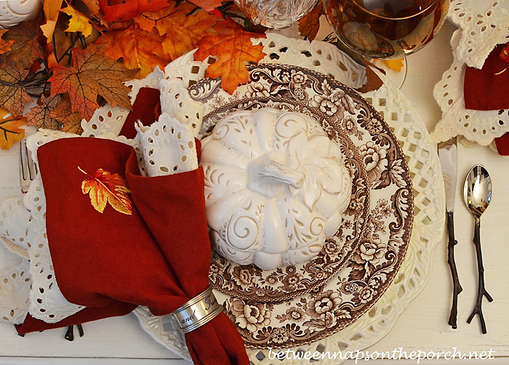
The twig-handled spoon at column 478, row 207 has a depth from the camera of 24 inches.
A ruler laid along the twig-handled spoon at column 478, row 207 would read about 7 inches.
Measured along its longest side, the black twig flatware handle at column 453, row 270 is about 5 inches.
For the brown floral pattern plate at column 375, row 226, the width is 10 inches.
